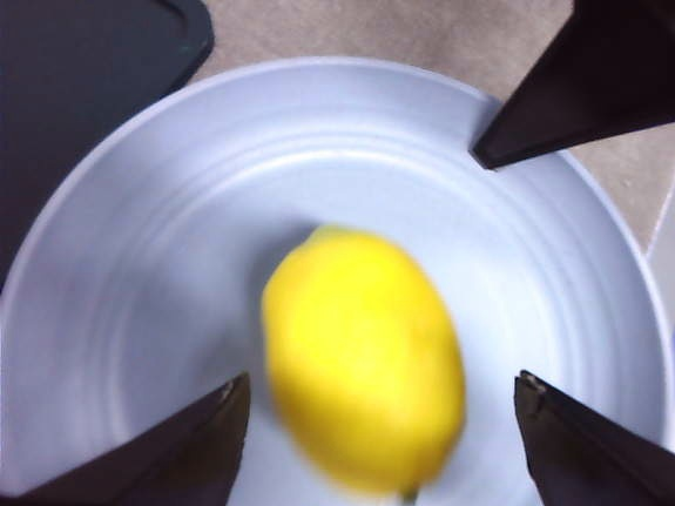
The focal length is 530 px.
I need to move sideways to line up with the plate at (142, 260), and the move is 9.2 cm left.
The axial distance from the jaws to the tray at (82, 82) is 15.6 cm.
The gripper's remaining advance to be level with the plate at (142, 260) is 7.8 cm.
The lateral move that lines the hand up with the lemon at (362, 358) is 0.7 cm left.
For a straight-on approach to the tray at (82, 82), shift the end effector 14.3 cm left and 7.2 cm up.
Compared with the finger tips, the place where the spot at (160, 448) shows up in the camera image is lower.
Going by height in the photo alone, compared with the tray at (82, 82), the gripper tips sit lower.
